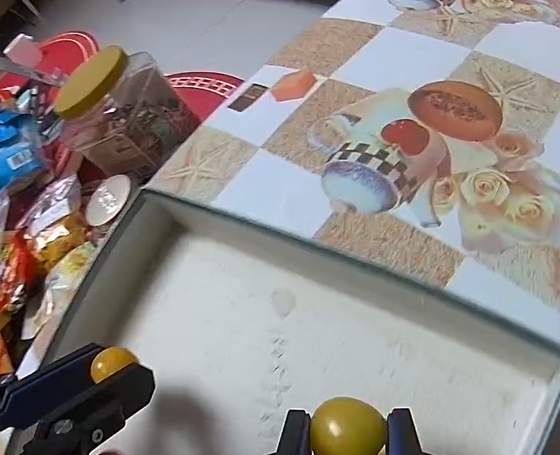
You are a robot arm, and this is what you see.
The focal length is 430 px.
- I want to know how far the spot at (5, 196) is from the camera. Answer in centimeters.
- 49.7cm
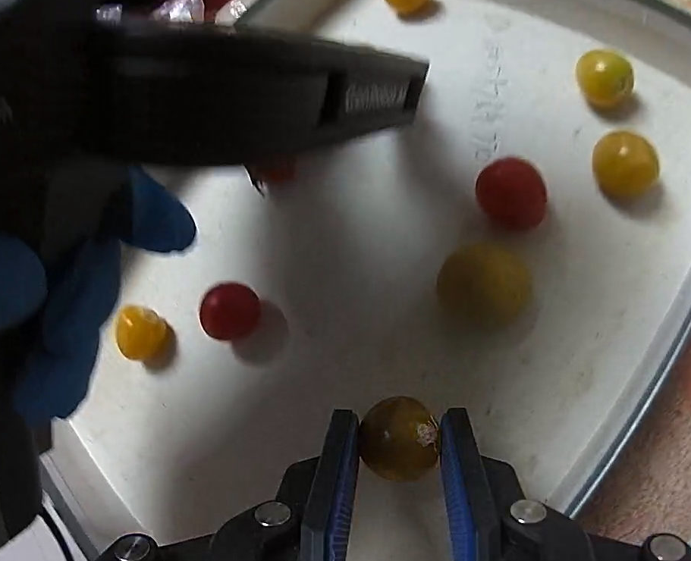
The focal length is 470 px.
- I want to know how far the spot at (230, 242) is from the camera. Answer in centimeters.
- 18.4cm
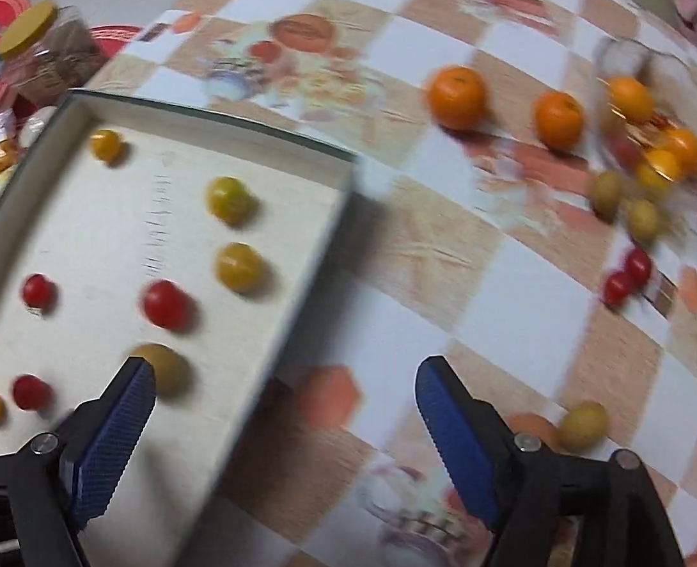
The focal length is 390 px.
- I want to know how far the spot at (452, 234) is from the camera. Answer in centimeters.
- 20.0cm
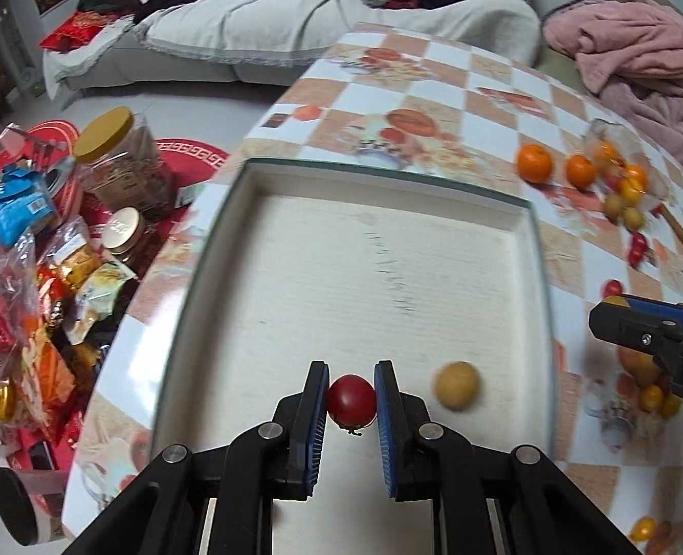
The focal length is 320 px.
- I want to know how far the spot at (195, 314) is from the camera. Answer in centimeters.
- 16.6cm
